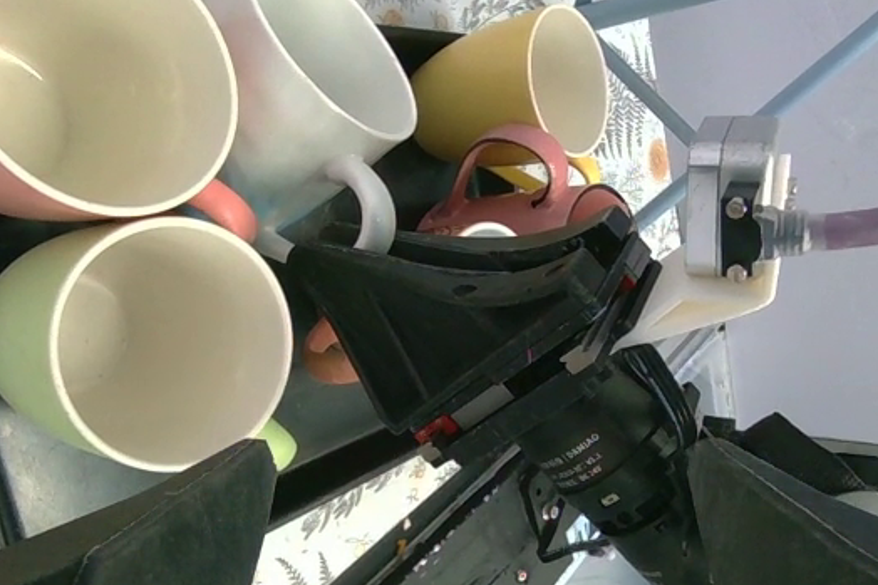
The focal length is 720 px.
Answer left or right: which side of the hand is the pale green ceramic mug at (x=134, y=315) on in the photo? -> Left.
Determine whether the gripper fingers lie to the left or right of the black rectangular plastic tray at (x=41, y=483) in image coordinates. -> Right.
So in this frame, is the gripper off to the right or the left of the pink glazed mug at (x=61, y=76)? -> Right.
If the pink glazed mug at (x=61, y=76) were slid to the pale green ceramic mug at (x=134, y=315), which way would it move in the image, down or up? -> Down.
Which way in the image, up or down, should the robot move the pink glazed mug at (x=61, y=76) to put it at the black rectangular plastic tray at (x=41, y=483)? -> Down.
